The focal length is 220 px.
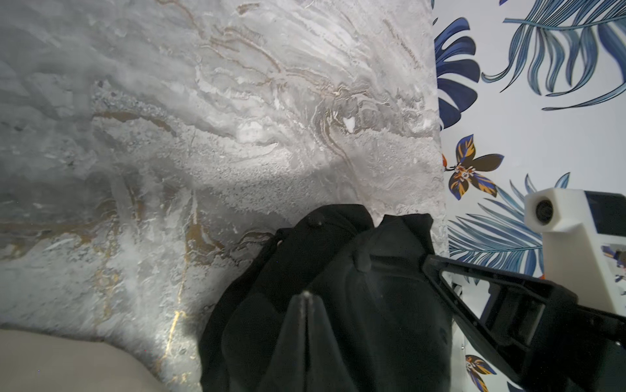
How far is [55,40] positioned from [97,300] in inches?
5.02

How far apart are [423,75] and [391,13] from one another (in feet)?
0.40

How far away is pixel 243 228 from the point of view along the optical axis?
174 mm

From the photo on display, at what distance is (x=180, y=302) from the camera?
146 millimetres

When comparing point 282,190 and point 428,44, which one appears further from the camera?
point 428,44

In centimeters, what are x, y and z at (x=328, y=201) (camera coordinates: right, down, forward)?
(2.2, 1.6, 23.5)

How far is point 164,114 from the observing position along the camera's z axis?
139 millimetres

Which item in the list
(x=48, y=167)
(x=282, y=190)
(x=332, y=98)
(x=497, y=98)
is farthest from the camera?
(x=497, y=98)

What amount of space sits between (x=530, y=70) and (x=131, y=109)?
591 millimetres

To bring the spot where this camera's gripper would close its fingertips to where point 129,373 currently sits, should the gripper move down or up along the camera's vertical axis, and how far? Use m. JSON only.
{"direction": "down", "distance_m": 0.042}

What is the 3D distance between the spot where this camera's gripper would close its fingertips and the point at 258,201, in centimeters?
10.3

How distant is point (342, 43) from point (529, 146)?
16.57 inches

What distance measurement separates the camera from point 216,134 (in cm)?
15.9

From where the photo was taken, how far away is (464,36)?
45.4 centimetres

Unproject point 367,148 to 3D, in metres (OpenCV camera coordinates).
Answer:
(0.076, -0.045, 0.282)

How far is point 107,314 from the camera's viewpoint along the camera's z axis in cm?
12.2

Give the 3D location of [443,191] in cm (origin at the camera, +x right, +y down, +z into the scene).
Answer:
(28.4, 1.2, 46.0)

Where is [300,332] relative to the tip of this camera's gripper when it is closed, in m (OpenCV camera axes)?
(-0.003, -0.005, -0.023)

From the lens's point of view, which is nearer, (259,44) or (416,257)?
(259,44)

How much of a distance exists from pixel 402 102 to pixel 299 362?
357mm

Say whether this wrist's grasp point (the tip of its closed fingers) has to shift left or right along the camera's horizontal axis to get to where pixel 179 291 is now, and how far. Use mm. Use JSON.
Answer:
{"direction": "left", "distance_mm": 86}

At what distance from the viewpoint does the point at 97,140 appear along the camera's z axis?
4.69 inches

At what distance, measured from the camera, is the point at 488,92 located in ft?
1.45

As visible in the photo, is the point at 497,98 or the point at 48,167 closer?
the point at 48,167

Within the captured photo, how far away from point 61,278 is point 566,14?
0.67 metres

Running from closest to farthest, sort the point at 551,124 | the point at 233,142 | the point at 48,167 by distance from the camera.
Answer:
the point at 48,167 → the point at 233,142 → the point at 551,124

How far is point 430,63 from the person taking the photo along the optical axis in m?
0.41
